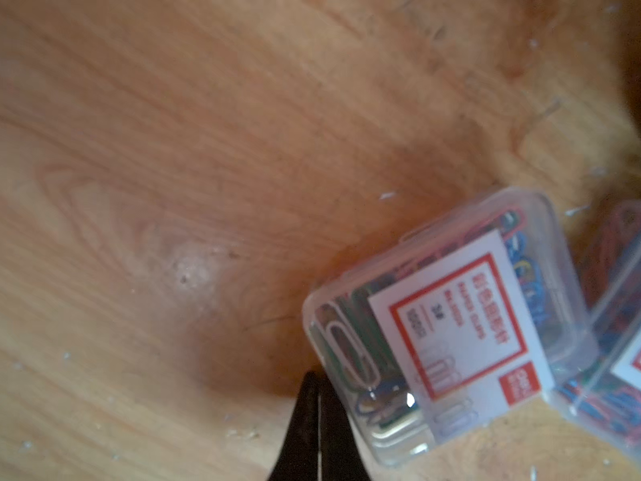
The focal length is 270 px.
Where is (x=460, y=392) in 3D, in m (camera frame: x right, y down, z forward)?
(0.038, 0.038, 0.074)

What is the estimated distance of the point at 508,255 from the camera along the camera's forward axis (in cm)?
6.9

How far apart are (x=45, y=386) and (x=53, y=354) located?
12mm

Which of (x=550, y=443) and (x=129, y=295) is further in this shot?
(x=550, y=443)

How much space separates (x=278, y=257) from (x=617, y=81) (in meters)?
0.121

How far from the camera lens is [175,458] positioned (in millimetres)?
101

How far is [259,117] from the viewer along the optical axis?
80mm

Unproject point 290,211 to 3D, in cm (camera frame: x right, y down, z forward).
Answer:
(-1.0, -0.9, 8.6)

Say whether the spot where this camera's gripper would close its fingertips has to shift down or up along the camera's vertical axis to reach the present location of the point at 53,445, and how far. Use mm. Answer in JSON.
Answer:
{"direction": "down", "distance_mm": 21}

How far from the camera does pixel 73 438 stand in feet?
0.319

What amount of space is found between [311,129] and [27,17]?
3.24 inches

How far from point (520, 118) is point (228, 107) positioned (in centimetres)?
9.2

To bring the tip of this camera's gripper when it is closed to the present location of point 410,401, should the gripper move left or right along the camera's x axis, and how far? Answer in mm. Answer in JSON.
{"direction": "right", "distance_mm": 25}

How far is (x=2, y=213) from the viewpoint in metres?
0.081

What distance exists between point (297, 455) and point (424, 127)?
0.297 ft

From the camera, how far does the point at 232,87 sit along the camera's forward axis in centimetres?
7.8

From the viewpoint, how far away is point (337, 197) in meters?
0.086

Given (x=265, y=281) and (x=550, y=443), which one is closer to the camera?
(x=265, y=281)

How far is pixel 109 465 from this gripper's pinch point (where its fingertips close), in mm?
82

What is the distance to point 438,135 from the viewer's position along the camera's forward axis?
0.278ft

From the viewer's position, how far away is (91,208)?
0.083m

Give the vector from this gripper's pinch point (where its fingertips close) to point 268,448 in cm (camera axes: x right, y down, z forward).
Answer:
(-1.9, 2.5, 0.6)

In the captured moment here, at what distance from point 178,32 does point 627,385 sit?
0.159m

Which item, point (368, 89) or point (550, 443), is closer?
point (368, 89)

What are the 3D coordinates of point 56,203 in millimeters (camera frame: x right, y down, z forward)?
(-81, -11, 82)
